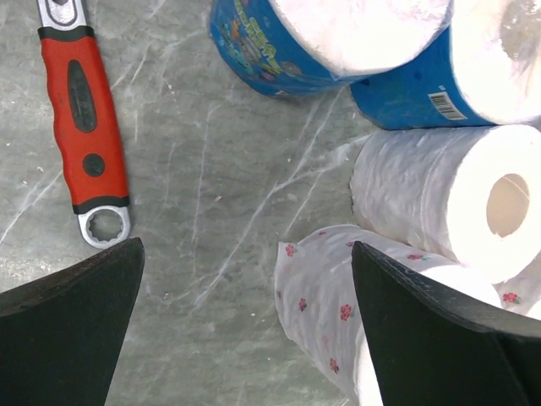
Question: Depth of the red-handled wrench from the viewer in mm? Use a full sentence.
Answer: Along the camera's viewing axis, the red-handled wrench is 217 millimeters out.

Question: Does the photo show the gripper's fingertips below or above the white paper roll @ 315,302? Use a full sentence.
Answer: The gripper's fingertips appear above the white paper roll @ 315,302 in the photo.

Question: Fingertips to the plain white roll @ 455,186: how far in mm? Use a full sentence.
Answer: Right now, the plain white roll @ 455,186 is 138 millimeters from the gripper tips.

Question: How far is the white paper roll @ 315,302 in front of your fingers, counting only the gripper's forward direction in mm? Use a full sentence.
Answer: The gripper's remaining advance to be level with the white paper roll @ 315,302 is 21 millimeters.

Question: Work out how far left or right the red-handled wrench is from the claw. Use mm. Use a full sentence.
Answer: Measured sideways from the fingers, the position of the red-handled wrench is 99 millimeters to the left.

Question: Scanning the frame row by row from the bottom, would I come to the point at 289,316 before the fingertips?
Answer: Yes.

